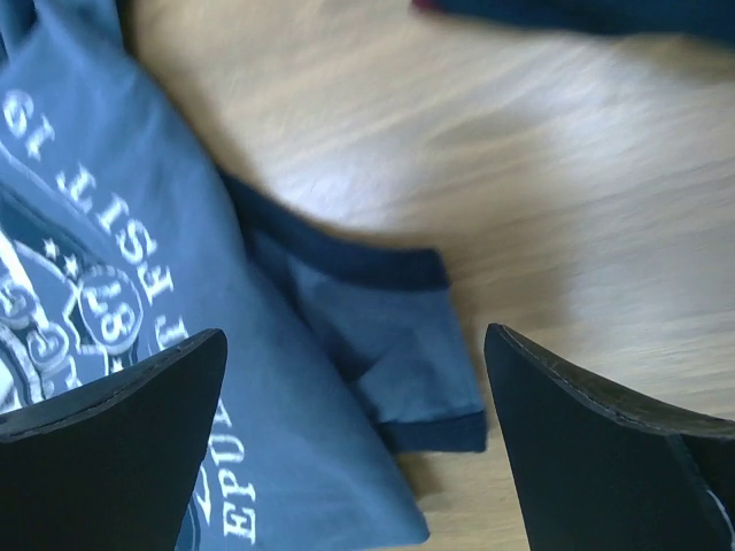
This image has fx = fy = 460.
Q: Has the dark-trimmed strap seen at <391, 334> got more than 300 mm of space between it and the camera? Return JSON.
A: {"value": false}
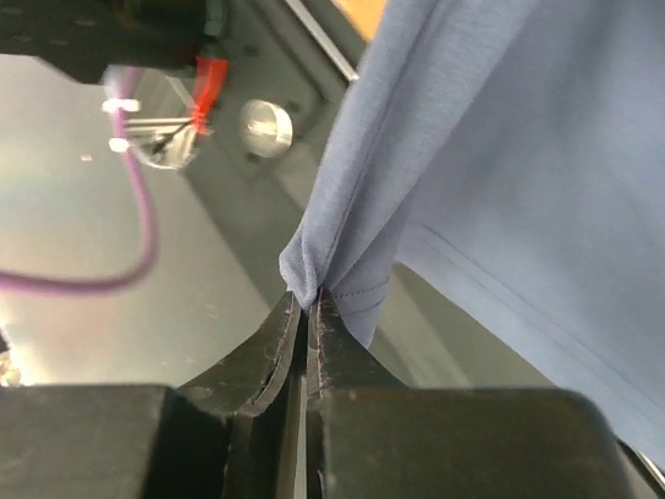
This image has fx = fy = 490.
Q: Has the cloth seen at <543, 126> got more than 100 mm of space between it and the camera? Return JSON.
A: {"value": true}
